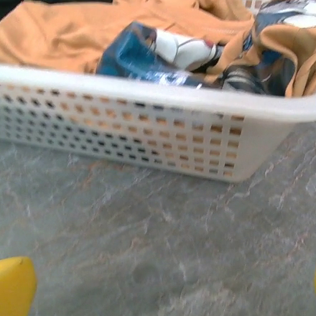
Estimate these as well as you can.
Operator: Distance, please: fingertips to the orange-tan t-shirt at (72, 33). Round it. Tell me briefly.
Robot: 19 cm away.
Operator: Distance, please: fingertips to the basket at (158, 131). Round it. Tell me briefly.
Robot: 10 cm away.
